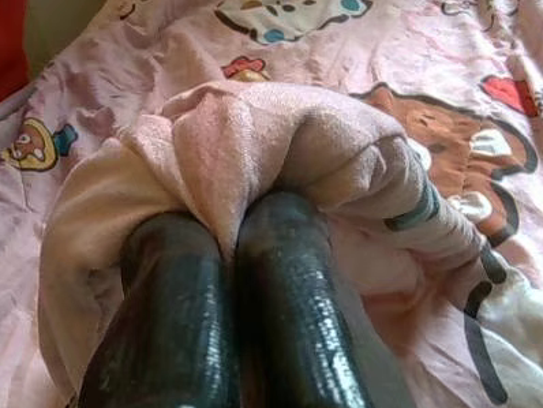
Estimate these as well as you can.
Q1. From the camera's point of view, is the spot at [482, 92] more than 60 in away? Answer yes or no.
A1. No

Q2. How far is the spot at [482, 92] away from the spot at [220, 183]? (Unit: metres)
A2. 0.578 m

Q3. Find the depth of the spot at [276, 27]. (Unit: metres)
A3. 0.722 m

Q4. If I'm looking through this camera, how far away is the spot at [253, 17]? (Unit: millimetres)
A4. 741 mm

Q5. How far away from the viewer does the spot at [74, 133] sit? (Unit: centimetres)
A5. 56.2 cm

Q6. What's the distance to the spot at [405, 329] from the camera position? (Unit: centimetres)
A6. 31.7 cm

